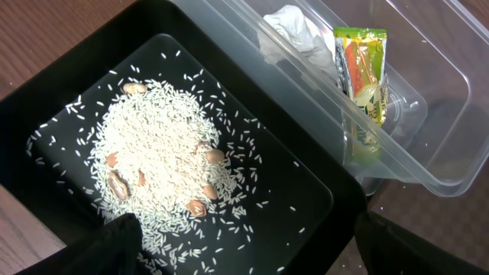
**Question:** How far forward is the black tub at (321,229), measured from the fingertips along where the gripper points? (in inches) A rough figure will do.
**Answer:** 4 in

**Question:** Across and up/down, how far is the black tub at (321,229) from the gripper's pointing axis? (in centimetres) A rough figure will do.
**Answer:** Right: 7 cm; down: 11 cm

